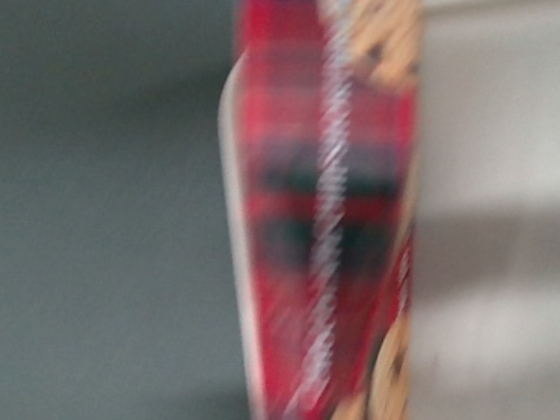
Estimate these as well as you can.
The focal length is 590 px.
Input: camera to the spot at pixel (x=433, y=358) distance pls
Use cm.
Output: 21.3
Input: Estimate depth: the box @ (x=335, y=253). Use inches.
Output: 5.6
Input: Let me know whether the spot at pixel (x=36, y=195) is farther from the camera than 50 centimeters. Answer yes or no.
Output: no
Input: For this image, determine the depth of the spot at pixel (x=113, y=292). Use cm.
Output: 24.0
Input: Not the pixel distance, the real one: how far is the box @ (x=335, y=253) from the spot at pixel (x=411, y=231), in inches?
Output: 1.3
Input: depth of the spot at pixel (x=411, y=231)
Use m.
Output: 0.166
